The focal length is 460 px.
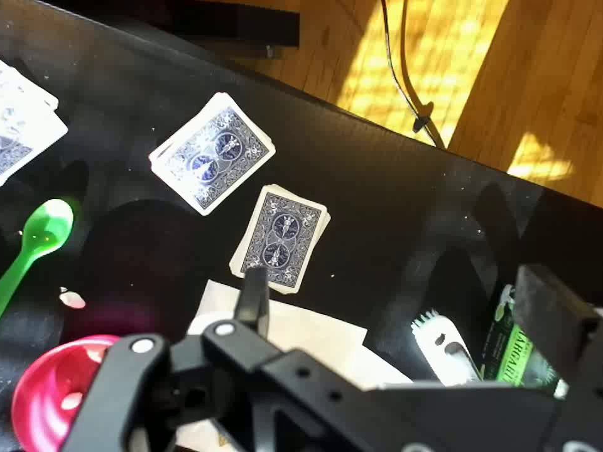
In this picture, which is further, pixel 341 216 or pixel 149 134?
pixel 341 216

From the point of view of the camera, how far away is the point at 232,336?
4.42 inches

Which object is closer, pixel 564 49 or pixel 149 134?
pixel 149 134

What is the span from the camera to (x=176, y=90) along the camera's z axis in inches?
15.87

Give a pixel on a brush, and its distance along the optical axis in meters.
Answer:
[443, 349], 0.433 meters

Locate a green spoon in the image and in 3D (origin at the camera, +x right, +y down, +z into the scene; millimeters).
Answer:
(13, 286), at (-245, 52, 396)

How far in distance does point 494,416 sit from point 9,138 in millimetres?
425

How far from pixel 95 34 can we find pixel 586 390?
423 millimetres

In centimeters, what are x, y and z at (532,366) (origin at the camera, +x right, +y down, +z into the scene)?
(20.9, 12.7, 41.2)

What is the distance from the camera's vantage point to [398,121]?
1182mm

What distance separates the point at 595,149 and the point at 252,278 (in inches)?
54.91

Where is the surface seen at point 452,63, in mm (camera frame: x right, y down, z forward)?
(384, -413, 1169)

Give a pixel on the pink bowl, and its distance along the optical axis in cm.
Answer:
(32, 408), 39.0 cm

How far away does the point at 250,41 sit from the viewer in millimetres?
1082

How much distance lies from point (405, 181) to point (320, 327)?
0.166 metres

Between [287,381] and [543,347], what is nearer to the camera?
[287,381]

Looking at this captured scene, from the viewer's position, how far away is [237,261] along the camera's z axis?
1.413ft

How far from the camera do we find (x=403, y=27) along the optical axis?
1.141 m

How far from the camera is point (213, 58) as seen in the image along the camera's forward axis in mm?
407

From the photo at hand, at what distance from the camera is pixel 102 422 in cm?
8.5
